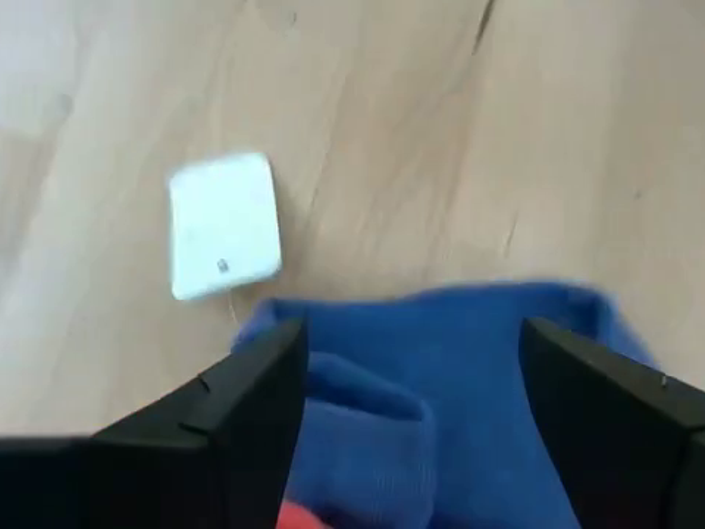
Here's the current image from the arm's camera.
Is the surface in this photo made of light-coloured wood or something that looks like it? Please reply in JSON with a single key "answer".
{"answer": "yes"}
Estimate the distance that separates the blue garment at 445,412 and the spot at pixel 630,478.
roughly 8.7 centimetres
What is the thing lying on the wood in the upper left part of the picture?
It is a small, flat white object, roughly rectangular with rounded corners and a little dark mark near its lower edge.
Is the blue garment at 445,412 more distant from the camera than 8 centimetres? True or false?
True
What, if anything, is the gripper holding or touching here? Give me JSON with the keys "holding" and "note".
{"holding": null, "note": "The jaws are open with nothing clearly gripped; fabric lies below and between them, but whether they touch it can't be told from this view."}
